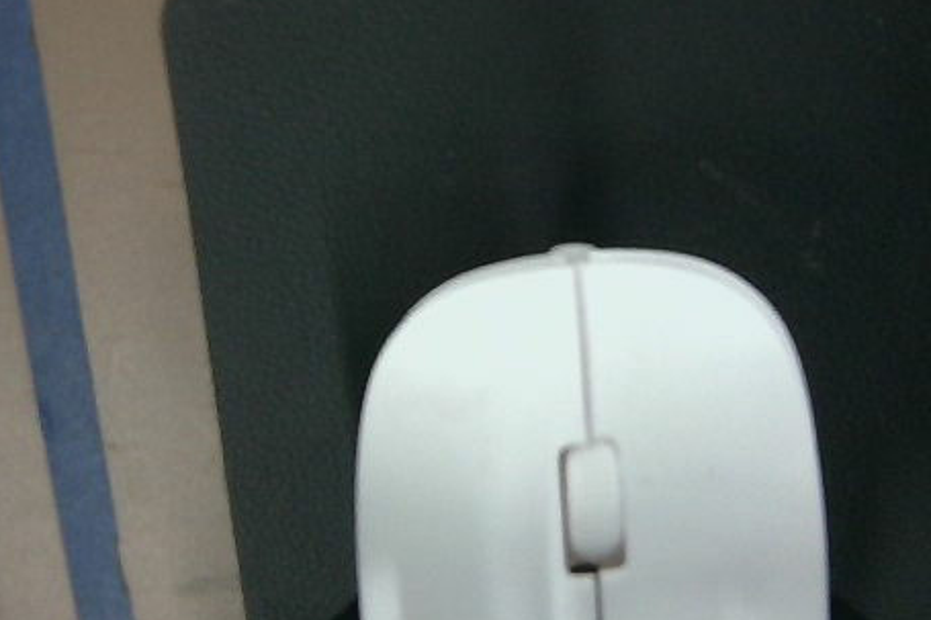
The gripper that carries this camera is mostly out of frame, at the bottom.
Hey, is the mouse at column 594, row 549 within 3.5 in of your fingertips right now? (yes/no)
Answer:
yes
